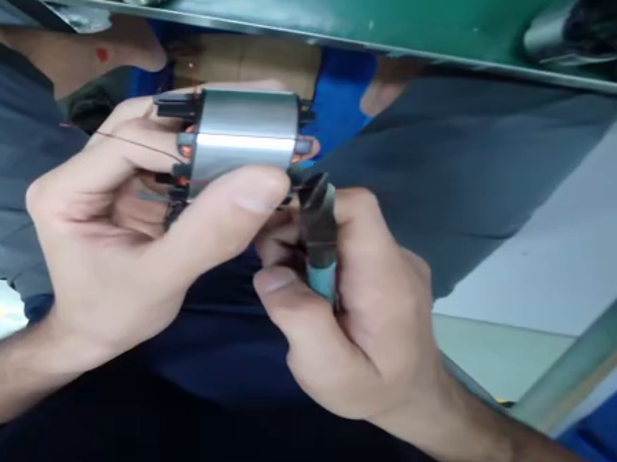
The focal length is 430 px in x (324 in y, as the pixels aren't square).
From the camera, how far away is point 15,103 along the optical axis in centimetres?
35.2

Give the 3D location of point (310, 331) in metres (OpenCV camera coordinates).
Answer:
(0.001, 0.050, 0.173)

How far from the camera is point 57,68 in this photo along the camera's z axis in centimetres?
48.6

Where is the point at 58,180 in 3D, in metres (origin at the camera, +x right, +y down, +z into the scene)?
(-0.085, -0.026, 0.138)

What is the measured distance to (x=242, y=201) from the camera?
0.12 m

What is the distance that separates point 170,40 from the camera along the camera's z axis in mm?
892

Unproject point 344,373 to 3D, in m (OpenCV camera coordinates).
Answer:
(0.013, 0.073, 0.181)

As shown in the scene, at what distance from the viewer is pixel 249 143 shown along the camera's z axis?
124 millimetres

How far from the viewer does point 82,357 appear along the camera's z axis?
6.58 inches

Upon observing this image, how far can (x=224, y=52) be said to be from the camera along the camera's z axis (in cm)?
93.5

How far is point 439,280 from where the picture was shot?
1.613 feet

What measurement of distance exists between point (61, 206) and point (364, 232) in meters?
0.11

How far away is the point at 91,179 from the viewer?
13.6cm
